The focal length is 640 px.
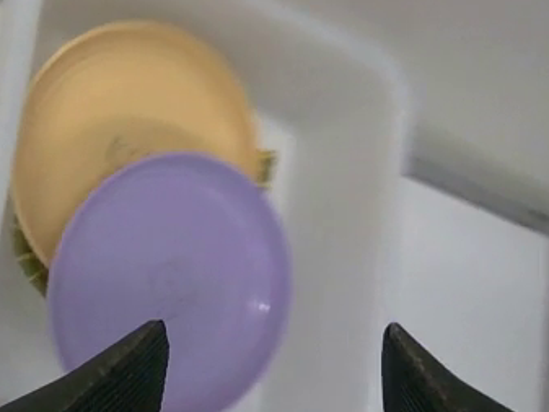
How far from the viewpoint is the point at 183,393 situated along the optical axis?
0.486 metres

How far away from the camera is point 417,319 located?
679mm

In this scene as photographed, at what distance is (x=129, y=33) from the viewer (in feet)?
1.484

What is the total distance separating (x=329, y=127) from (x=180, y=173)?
0.159m

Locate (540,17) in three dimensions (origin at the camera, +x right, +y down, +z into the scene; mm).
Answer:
(175, -124, 425)

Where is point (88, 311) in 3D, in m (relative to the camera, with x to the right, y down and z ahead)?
(-0.123, 0.071, 0.425)

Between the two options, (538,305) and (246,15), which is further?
(538,305)

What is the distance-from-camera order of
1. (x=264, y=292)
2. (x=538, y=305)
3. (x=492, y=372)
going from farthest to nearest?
1. (x=538, y=305)
2. (x=492, y=372)
3. (x=264, y=292)

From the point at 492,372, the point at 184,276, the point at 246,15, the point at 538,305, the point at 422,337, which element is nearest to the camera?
the point at 246,15

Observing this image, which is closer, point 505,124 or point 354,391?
point 354,391

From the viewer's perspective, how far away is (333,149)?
567 millimetres

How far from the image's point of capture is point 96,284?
1.415 feet

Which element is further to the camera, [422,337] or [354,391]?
[422,337]

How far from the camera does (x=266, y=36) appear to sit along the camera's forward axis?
1.554ft

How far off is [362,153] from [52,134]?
9.59 inches

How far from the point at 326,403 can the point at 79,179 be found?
256 millimetres

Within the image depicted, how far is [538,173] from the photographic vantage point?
0.693m

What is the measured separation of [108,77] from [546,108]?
1.176ft

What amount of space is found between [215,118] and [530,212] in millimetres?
485

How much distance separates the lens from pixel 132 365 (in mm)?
116

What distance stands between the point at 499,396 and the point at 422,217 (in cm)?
24.5

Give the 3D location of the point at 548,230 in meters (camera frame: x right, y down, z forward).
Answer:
(0.365, 0.032, 0.838)

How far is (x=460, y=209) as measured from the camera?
2.424 ft
